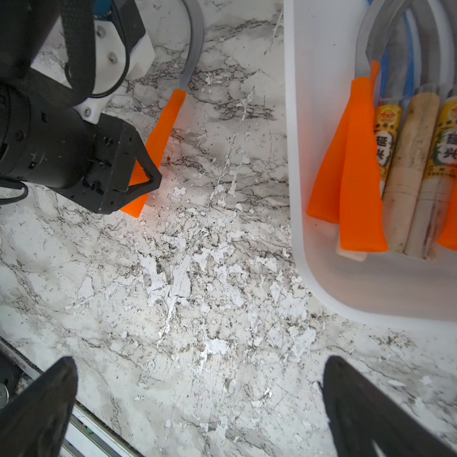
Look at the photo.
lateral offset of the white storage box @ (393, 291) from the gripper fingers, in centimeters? 17.3 to the right
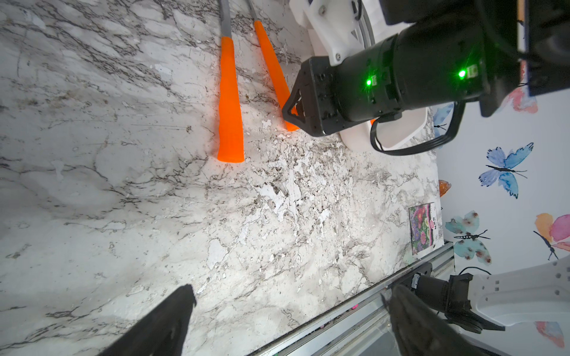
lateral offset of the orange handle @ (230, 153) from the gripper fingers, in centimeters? 6.5 to the left
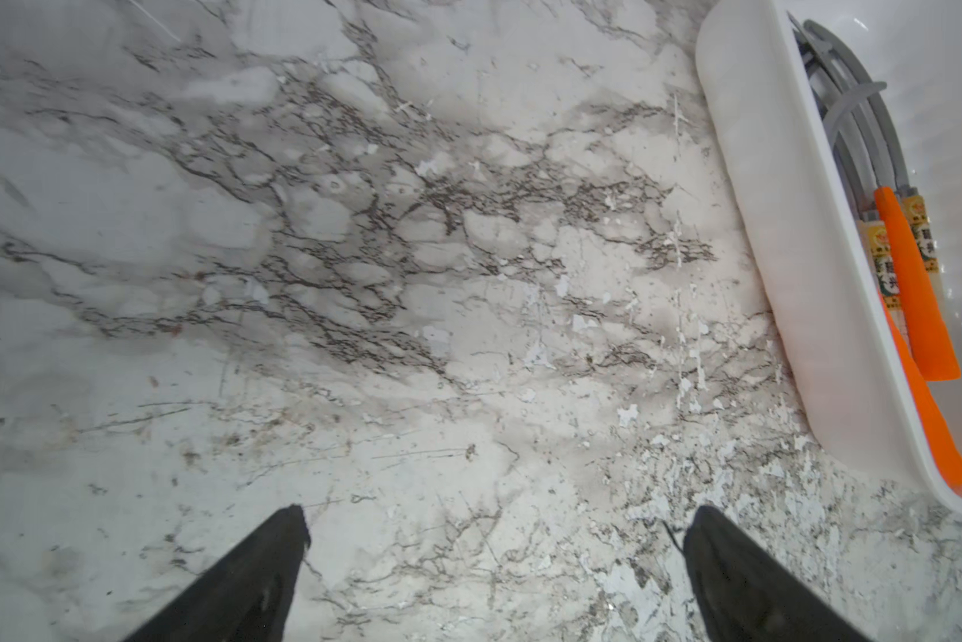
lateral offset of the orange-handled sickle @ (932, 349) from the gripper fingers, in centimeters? 31.4 to the right
